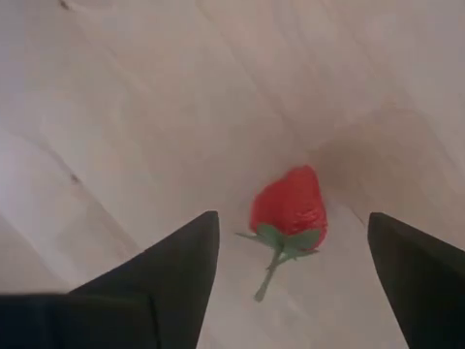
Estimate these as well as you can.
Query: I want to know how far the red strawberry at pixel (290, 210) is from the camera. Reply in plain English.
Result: 11.4 centimeters, roughly.
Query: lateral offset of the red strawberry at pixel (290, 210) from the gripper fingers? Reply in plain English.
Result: My estimate is 0.4 centimeters to the left.
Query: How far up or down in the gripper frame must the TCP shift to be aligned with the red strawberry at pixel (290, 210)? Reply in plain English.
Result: The red strawberry at pixel (290, 210) is 0.3 centimeters up.
